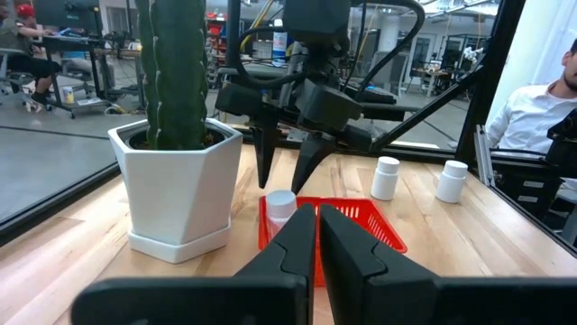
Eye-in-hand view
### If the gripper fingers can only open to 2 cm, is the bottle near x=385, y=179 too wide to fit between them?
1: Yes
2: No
1

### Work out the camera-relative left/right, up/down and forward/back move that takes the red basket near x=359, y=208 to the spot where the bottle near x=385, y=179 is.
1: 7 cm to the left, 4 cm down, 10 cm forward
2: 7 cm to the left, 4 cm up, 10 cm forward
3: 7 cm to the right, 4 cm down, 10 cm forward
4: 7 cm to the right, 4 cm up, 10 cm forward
4

